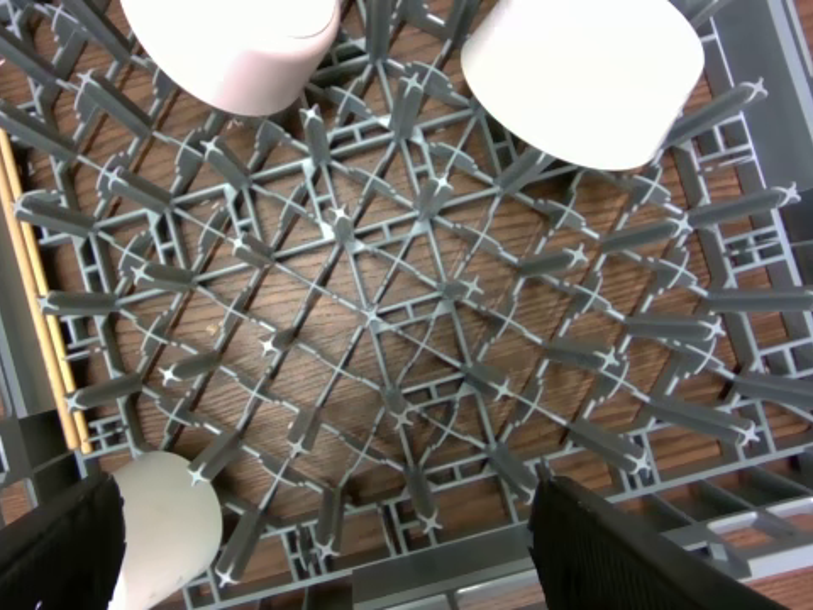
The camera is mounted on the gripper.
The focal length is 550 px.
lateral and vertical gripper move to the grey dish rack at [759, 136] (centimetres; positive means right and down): (+25.8, -2.6)
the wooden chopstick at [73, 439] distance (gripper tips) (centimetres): 30.4
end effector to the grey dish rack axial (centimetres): 26.9
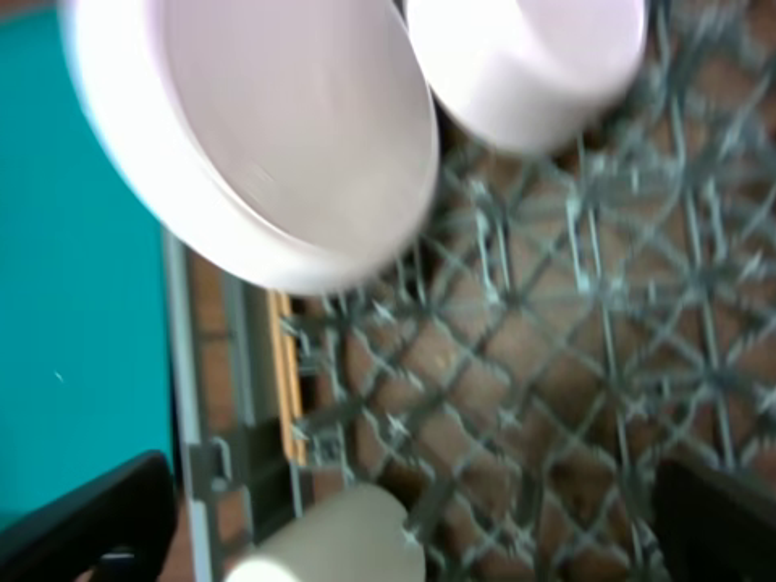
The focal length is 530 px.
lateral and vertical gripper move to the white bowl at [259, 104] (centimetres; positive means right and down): (-6.1, -5.2)
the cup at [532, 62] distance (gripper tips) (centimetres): 18.3
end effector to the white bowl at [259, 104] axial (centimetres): 14.3
